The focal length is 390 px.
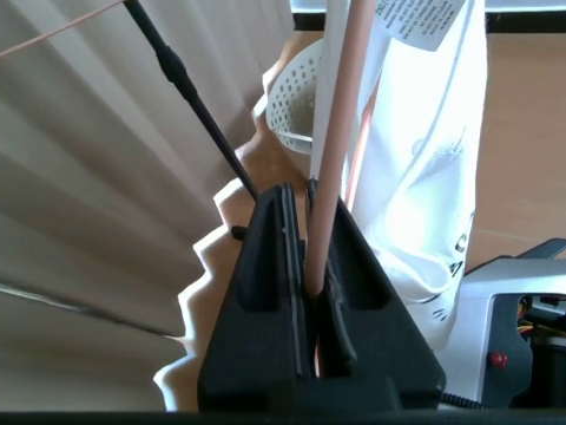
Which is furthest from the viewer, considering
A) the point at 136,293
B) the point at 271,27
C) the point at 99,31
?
the point at 271,27

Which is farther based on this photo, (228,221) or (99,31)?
(228,221)

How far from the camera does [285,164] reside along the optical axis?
56.30 inches

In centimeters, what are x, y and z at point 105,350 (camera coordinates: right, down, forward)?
(-43.2, 33.4, 90.8)

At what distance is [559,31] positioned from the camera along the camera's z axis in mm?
1377

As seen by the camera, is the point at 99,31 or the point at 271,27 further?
the point at 271,27

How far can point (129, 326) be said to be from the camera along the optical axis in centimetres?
98.4

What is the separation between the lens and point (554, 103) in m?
1.273

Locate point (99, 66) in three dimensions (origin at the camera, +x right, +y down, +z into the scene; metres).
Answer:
(-0.348, -0.276, 0.709)

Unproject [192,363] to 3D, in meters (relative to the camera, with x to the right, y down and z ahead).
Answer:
(-0.289, 0.480, 1.206)

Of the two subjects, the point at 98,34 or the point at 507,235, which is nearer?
the point at 98,34

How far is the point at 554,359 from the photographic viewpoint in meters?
0.793

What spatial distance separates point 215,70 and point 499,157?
927 mm

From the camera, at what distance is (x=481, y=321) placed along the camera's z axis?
0.832 meters

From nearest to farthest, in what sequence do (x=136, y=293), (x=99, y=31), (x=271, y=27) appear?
(x=99, y=31)
(x=136, y=293)
(x=271, y=27)

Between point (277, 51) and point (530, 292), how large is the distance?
1050 mm

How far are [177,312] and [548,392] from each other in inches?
37.61

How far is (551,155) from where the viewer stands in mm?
1204

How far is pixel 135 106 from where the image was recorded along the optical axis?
81.1 cm

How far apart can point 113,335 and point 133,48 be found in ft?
2.174

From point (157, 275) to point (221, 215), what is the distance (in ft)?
1.093

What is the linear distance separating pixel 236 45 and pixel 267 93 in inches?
10.58

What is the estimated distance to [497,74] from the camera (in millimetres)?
1380
